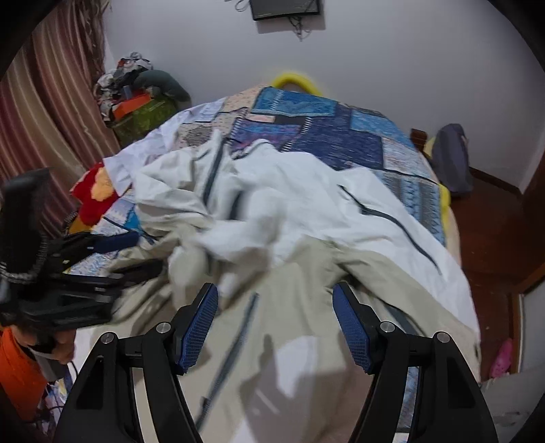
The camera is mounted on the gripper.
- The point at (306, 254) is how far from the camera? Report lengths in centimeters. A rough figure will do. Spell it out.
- Twenty-four centimetres.
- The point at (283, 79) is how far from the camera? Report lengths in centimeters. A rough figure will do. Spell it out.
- One hundred twelve centimetres.
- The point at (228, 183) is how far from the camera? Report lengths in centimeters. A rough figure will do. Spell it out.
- Thirty centimetres.
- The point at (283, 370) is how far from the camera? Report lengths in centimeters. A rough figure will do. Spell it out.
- Eighteen centimetres.
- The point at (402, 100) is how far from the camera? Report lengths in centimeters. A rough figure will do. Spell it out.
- Ninety-seven centimetres.
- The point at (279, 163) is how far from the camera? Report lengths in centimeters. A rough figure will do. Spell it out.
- Thirty-one centimetres.
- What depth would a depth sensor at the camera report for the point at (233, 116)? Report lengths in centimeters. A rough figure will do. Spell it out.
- Fifty-nine centimetres.
